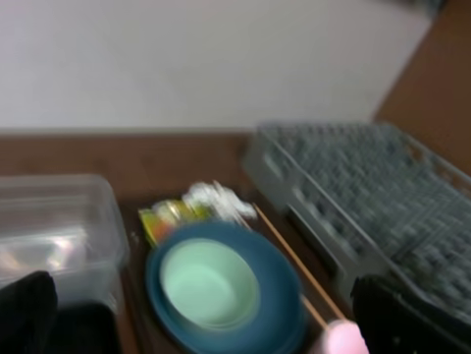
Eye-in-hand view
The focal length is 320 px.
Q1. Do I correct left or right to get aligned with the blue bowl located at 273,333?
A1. Confirmed: right.

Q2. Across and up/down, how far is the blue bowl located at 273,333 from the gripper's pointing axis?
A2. Go 0.083 m to the right and 0.265 m down.

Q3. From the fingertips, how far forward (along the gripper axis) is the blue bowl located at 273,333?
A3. Roughly 0.190 m ahead of the tips.

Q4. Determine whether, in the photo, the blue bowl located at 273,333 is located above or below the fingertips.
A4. In the photo, the blue bowl located at 273,333 is below the fingertips.

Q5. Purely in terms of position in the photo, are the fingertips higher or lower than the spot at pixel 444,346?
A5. In the photo, the fingertips appear higher than the spot at pixel 444,346.

